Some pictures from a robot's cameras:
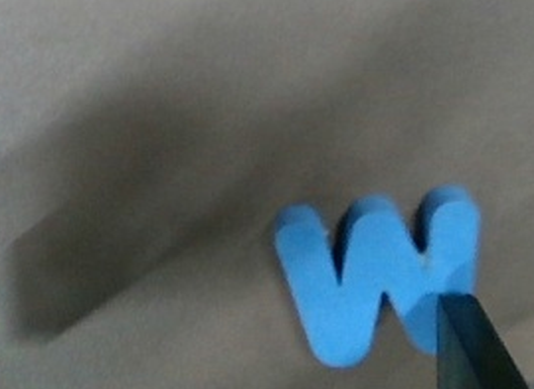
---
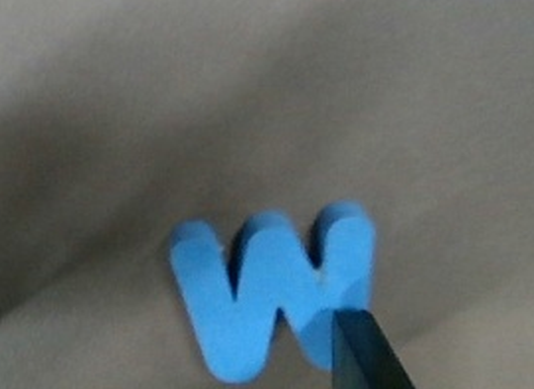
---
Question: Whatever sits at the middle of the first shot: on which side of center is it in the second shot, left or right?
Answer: left

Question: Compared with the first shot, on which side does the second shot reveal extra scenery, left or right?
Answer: right

